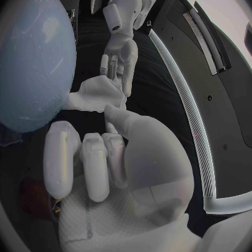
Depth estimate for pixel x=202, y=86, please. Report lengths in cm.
approximately 87.2 centimetres

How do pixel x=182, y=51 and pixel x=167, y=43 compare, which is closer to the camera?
pixel x=182, y=51

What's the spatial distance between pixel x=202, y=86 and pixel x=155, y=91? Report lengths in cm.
approximately 78.2 centimetres

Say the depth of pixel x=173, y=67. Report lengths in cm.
approximately 129.1 centimetres

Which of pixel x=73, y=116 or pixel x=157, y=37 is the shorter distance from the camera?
pixel x=73, y=116

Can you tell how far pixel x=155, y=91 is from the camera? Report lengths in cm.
approximately 102.6 centimetres

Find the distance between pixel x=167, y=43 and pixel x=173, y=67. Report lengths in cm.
approximately 61.0 centimetres

